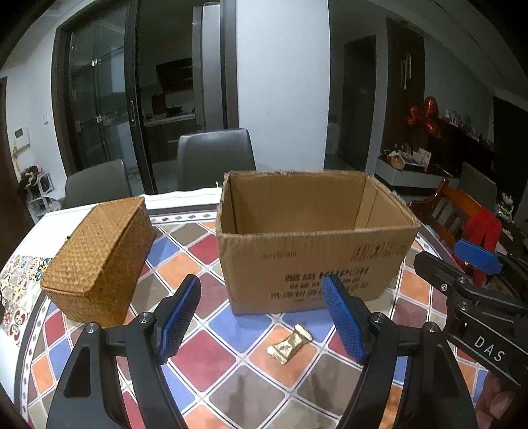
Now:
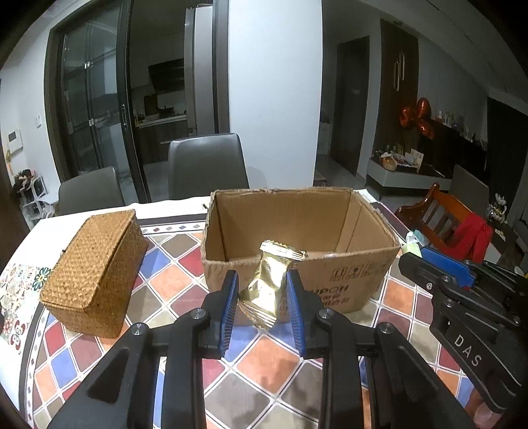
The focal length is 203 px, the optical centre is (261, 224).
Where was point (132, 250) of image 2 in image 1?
[140, 237]
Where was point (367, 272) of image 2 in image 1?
[388, 252]
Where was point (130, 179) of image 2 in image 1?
[138, 177]
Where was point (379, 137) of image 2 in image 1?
[387, 136]
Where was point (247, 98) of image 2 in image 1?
[256, 95]
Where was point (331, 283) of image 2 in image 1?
[352, 263]
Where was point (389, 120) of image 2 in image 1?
[397, 120]
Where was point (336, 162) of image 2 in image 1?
[344, 162]
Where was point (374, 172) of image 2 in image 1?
[382, 171]
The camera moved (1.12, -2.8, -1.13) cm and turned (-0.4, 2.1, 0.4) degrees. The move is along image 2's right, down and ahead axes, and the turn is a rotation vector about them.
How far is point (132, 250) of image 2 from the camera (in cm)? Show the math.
Match in image 1: (140, 237)
Lens distortion: too large to triangulate
Depth by eye ≈ 34.5 cm
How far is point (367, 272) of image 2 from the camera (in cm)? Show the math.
Match in image 1: (388, 252)
Lens distortion: too large to triangulate
Depth by eye ≈ 21.7 cm
